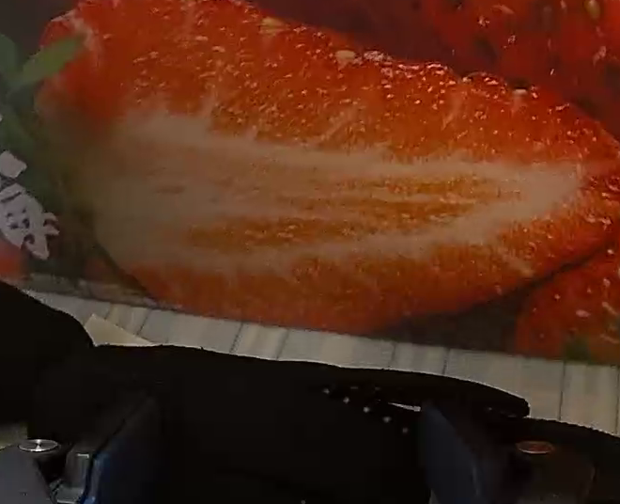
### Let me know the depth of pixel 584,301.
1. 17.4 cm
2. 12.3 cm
1

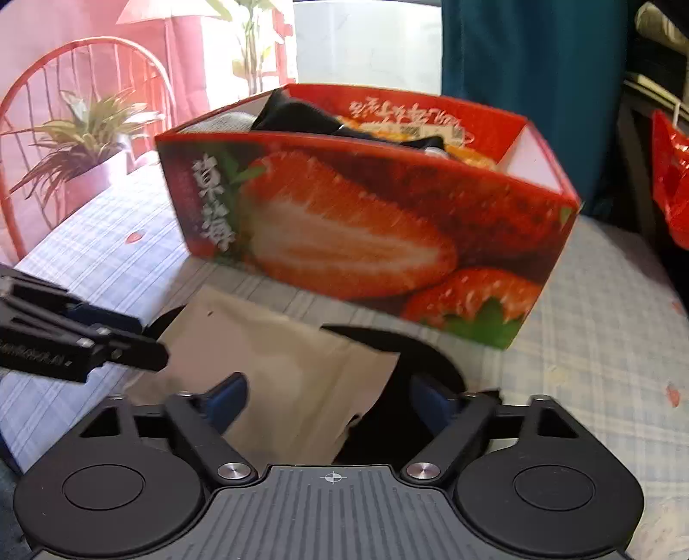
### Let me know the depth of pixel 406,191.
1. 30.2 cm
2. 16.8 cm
2

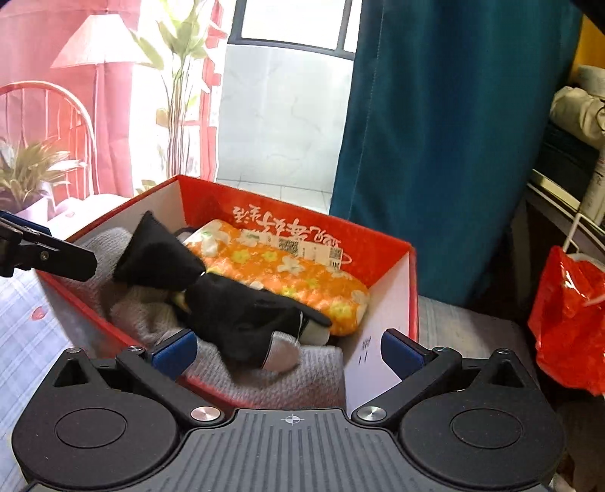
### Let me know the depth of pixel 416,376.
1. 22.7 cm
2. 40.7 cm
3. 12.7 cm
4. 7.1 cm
4

